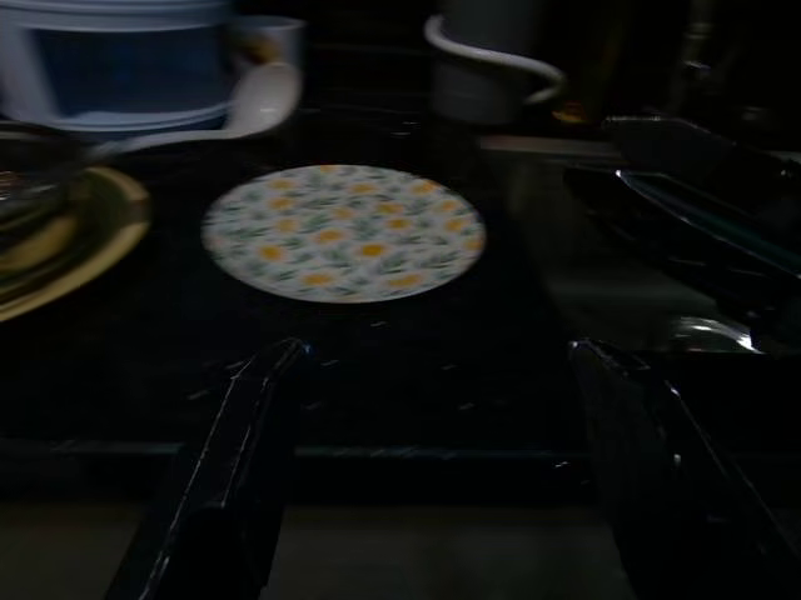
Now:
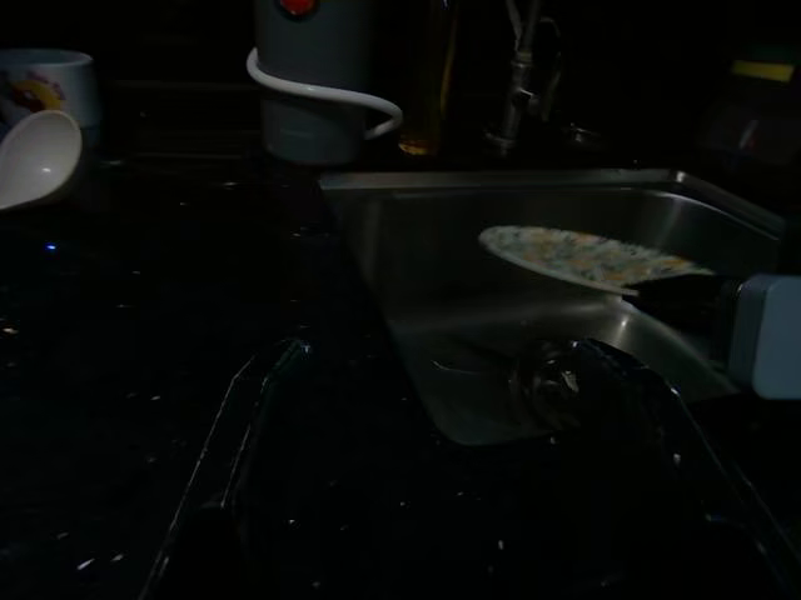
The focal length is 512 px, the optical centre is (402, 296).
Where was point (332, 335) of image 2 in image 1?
[486, 256]
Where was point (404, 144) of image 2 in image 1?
[559, 112]
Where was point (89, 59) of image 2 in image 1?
[303, 23]
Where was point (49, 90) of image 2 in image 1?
[270, 48]
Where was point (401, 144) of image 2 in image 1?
[555, 112]
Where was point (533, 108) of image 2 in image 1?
[702, 81]
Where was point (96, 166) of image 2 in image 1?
[296, 113]
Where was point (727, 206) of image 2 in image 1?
out of view
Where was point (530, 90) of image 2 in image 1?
[702, 62]
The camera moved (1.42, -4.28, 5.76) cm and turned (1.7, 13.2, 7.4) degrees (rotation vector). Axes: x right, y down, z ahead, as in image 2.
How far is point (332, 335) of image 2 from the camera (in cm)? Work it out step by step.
Match in image 1: (486, 256)
Lens distortion: small
Corrected for the turn = (486, 256) rotated by (-1.7, -13.2, -7.4) degrees = (363, 269)
Shift in y = 269 − 335 = -66 px
Pixels from centre = 269 − 296 = -27 px
Depth = (focal length × move down − pixels from centre × move ahead) / shift = (512 × (-4.28) − (-27) × 5.76) / (-66) = (-2191.36 − (-155.52)) / (-66) = -2035.84 / (-66) = 30.8 cm
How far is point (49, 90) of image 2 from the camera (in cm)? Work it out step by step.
Match in image 1: (270, 48)
Lens distortion: small
Corrected for the turn = (270, 48) rotated by (-1.7, -13.2, -7.4) degrees = (103, 71)
Shift in x = 103 − 49 = 54 px
Pixels from centre = 103 − 402 = -299 px
Depth = (focal length × move right − pixels from centre × move ahead) / shift = (512 × 1.42 − (-299) × 5.76) / 54 = (727.04 − (-1722.24)) / 54 = 2449.28 / 54 = 45.4 cm
